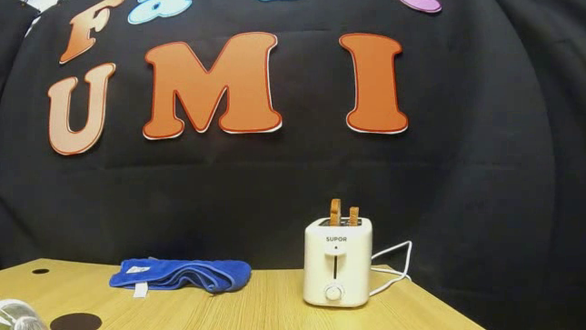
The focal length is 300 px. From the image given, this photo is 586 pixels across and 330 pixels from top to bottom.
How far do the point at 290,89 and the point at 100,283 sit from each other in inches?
28.19

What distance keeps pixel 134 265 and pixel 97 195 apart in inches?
10.11

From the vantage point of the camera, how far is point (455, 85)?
0.631 meters

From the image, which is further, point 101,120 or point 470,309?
point 101,120

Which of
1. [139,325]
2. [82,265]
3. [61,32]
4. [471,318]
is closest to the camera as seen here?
[139,325]

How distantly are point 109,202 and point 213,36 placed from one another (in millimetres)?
597

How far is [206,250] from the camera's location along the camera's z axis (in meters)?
0.691

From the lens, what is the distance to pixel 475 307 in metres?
0.582

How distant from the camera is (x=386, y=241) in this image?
0.671 meters

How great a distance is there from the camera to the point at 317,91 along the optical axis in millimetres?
680

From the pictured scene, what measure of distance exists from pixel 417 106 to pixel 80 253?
1.060 metres

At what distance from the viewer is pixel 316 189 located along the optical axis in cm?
68.4

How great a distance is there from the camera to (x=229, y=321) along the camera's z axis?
40.8 centimetres

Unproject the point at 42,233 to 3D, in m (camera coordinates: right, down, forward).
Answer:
(-0.842, 0.221, 0.678)

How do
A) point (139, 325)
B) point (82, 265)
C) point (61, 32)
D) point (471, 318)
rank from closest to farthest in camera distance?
point (139, 325) → point (471, 318) → point (82, 265) → point (61, 32)

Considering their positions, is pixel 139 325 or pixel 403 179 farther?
pixel 403 179

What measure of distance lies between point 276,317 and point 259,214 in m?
0.311

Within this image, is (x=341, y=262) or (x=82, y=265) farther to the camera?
(x=82, y=265)

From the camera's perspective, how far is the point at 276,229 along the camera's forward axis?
68.9 cm

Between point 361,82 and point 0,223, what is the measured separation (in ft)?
4.007

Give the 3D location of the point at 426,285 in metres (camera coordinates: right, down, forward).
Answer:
(0.361, 0.327, 0.633)

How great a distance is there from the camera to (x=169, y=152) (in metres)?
0.695

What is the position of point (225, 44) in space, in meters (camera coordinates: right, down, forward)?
(-0.162, -0.374, 0.700)
